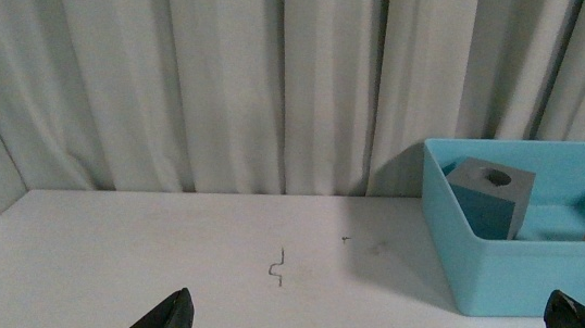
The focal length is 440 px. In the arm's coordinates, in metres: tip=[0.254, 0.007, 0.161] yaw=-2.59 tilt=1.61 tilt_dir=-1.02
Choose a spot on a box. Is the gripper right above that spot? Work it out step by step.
Box: at (500, 278)
Where the gripper would land: below the picture
Error right in the picture ~ 0.173 m
Error up in the picture ~ 0.253 m
Picture right, in the arm's axes = (cos(yaw), sin(yaw)) = (cos(-2.59), sin(-2.59)) = (-0.852, -0.524)
Picture up, in the arm's axes = (-sin(yaw), cos(yaw)) = (0.524, -0.852)
Move = error right * picture right + error up * picture up = 0.173 * (-0.852, -0.524) + 0.253 * (0.524, -0.852) = (-0.015, -0.306) m
Target = tip + move = (0.254, 0.007) + (-0.015, -0.306) = (0.239, -0.299) m
Length of the move = sqrt((-0.015)**2 + (-0.306)**2) = 0.306 m
Lined up (within 0.02 m)? 0.306 >= 0.02, so no
